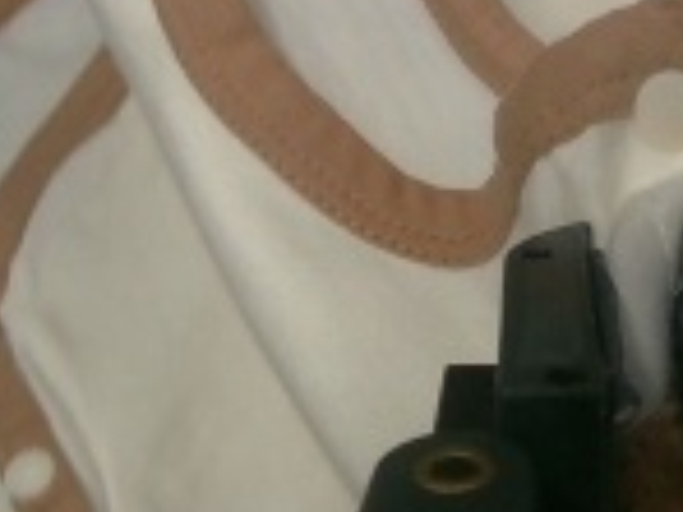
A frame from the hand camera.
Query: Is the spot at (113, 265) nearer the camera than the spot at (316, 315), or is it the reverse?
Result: The spot at (316, 315)
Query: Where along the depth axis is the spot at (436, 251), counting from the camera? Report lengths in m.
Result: Approx. 0.13 m
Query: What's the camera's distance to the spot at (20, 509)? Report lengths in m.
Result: Approx. 0.19 m
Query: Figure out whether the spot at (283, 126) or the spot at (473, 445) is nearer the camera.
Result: The spot at (473, 445)
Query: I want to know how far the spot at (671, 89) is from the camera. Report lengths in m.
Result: Approx. 0.09 m
